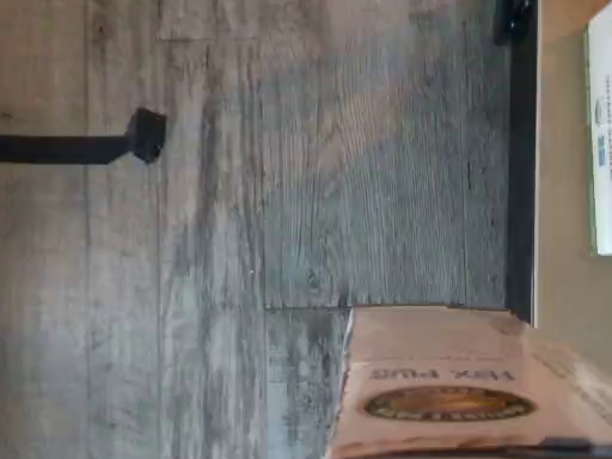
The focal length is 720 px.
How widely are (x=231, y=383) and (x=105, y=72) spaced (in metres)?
0.221

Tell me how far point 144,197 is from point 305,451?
0.197 metres

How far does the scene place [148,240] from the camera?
47.9cm

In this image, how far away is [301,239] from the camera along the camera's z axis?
0.473 m

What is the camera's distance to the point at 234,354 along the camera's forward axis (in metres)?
0.470

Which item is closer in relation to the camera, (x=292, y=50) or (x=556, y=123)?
(x=556, y=123)

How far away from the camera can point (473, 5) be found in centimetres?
47.7

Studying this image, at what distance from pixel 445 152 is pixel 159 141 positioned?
0.188 metres

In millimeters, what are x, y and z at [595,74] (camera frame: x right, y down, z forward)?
(149, -79, 370)

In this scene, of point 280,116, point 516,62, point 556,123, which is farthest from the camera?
point 280,116

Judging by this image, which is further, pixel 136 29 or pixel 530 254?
pixel 136 29

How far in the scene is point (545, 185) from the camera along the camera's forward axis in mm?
389

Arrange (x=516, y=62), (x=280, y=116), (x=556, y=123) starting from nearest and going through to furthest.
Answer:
(x=556, y=123), (x=516, y=62), (x=280, y=116)

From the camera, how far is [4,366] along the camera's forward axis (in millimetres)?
479

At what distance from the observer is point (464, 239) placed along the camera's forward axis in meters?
0.467

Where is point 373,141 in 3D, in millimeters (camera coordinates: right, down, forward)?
(45, -58, 475)

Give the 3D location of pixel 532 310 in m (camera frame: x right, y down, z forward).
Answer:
(0.124, 0.044, 0.390)

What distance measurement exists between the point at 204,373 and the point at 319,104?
19.2cm

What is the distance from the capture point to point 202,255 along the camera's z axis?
476 mm

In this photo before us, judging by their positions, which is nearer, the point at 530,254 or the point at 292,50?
the point at 530,254

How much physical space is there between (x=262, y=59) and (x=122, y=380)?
230 millimetres

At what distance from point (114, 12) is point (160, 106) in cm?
7.0

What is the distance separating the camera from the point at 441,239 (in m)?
0.468
